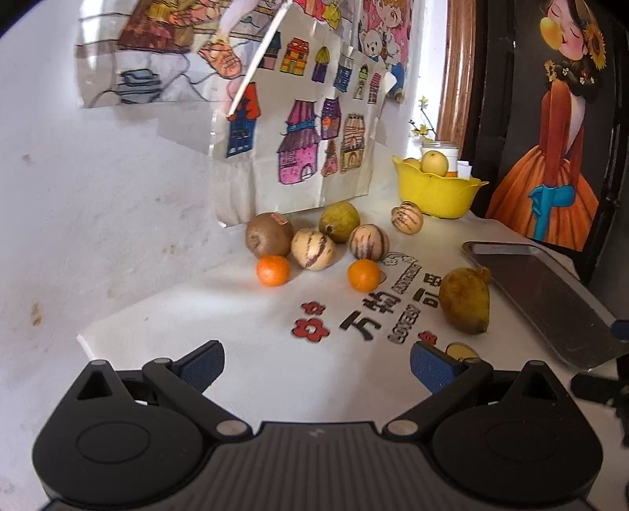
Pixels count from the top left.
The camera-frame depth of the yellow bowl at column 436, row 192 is 20.7 inches.
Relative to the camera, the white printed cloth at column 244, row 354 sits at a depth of 8.1 inches.
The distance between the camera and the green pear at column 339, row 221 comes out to 14.8 inches.
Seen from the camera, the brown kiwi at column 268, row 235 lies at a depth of 12.1 inches.
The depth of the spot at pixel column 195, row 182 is 10.0 inches.
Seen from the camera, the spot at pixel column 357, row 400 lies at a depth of 7.2 inches.
